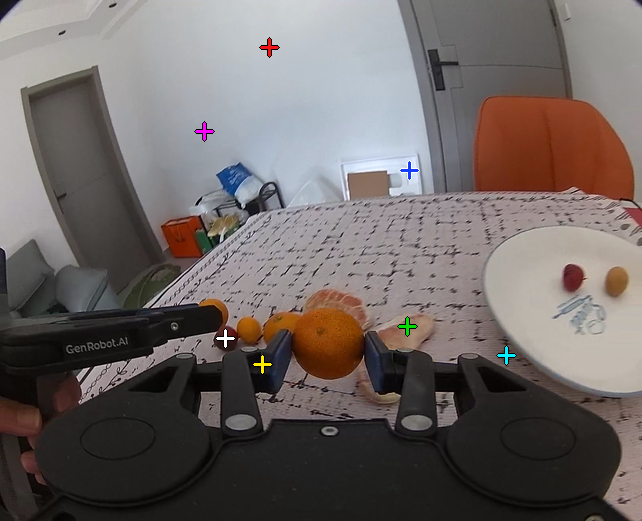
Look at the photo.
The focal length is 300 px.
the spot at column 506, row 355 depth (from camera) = 19 centimetres
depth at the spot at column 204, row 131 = 187 centimetres
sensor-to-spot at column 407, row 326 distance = 22 centimetres
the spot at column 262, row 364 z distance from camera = 9 centimetres
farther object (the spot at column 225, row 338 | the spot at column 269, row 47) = The spot at column 269, row 47
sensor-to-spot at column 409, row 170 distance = 156 centimetres
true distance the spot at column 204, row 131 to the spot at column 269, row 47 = 78 centimetres
